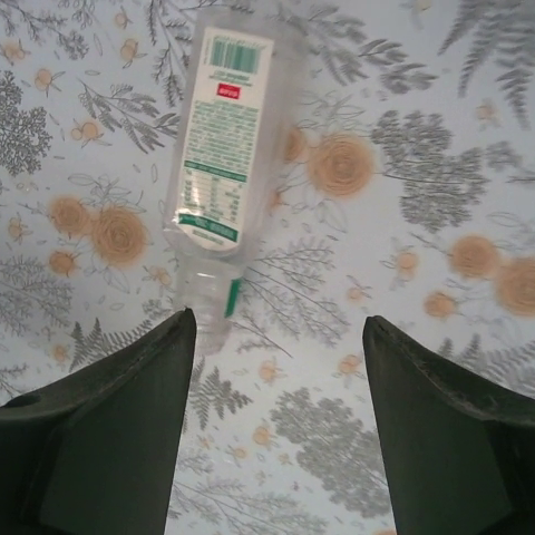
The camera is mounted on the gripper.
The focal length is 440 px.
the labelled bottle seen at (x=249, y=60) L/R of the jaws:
left
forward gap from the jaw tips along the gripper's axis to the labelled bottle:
141 mm
